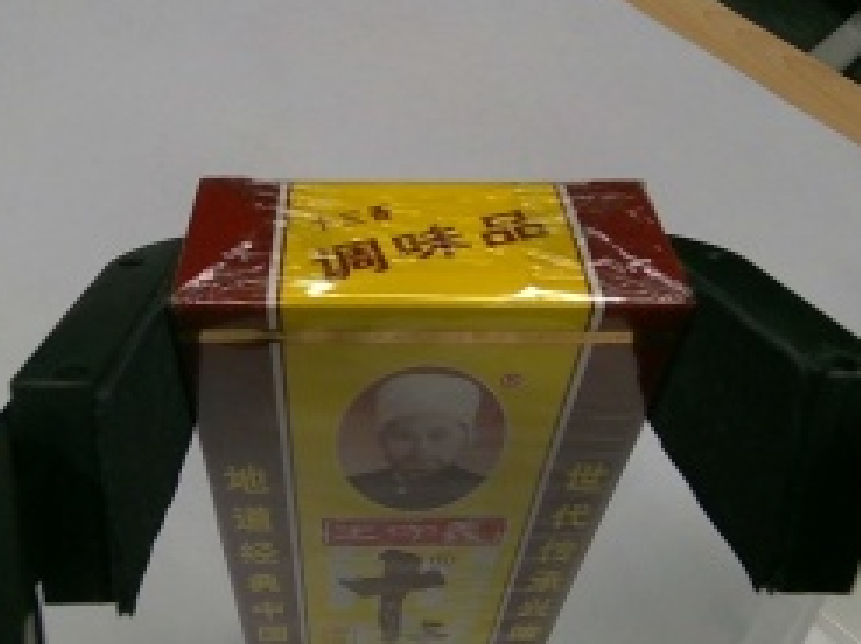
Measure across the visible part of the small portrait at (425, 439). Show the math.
Physical size ~ 1.8 cm
Opposite edges: (341, 439), (498, 439)
Size in pixels = 498 - 341 = 157 px
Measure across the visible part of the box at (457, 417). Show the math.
Physical size ~ 4.9 cm
Opposite edges: (200, 416), (641, 419)
Size in pixels = sqrt((641 - 200)**2 + (419 - 416)**2) = 441 px
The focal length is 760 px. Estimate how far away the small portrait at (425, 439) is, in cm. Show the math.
Depth = focal length * physical size / size in pixels = 760 * 1.8 / 157 = 8.7 cm
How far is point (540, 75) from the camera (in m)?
0.342
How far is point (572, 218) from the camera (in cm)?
8.3
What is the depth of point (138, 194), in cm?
28.0
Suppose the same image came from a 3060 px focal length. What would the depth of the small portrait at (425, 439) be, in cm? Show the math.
Depth = focal length * physical size / size in pixels = 3060 * 1.8 / 157 = 35.1 cm
